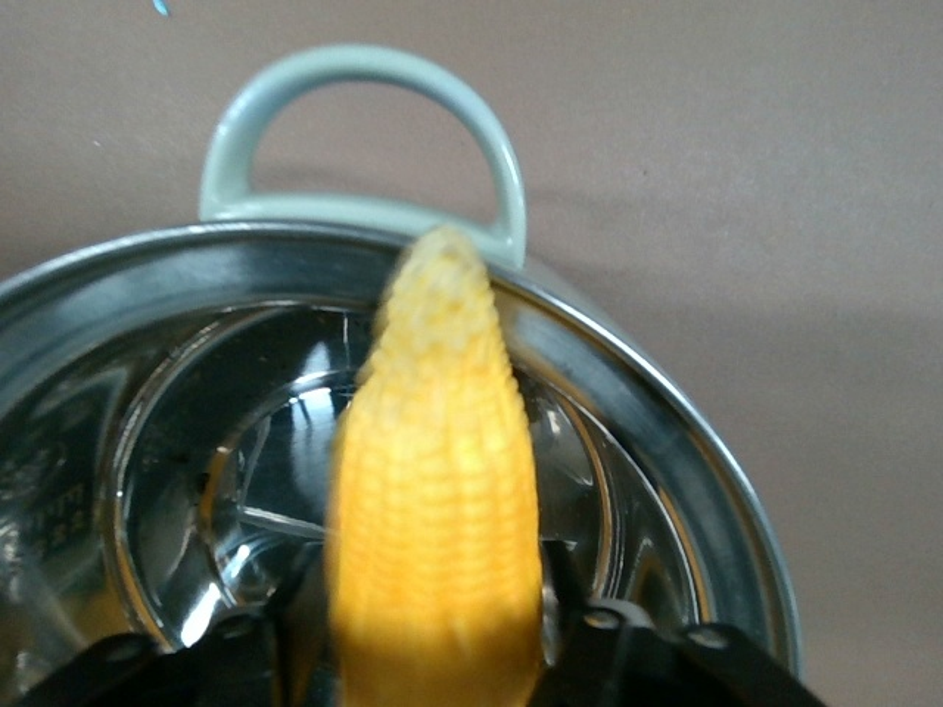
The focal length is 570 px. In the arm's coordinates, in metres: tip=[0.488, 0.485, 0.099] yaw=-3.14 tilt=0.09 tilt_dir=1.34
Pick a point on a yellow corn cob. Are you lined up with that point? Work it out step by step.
Yellow corn cob: at (430, 517)
Spot straight below the gripper: (437, 563)
Gap right in the picture: about 0.002 m
Gap up in the picture: about 0.034 m
Picture right, in the arm's axes = (cos(yaw), sin(yaw)) = (cos(-3.14), sin(-3.14)) = (-1.000, -0.002)
Picture up, in the arm's axes = (-sin(yaw), cos(yaw)) = (0.002, -1.000)
Move = gap right * picture right + gap up * picture up = 0.002 * (-1.000, -0.002) + 0.034 * (0.002, -1.000) = (-0.002, -0.034) m
Goal = tip + move = (0.488, 0.485) + (-0.002, -0.034) = (0.486, 0.451) m
Distance to move = sqrt((-0.002)^2 + (-0.034)^2) = 0.034 m
Lined up (within 0.02 m)? 0.034 >= 0.02, so no
